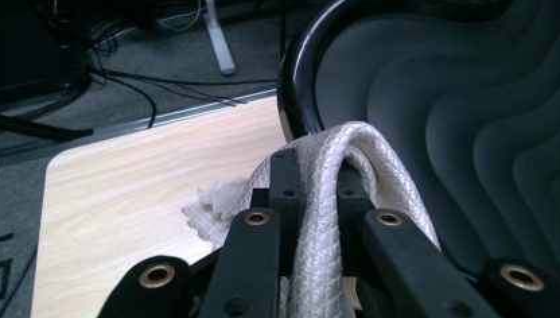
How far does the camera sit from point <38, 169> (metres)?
Approx. 1.078 metres.
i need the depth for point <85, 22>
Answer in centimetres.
Approx. 147.4 centimetres.
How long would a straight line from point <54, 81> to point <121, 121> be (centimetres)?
Approx. 35.0 centimetres.
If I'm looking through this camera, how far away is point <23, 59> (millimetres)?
Approx. 1125 millimetres.
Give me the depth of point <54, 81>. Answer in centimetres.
Approx. 122.9 centimetres.
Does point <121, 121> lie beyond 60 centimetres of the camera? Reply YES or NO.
YES.
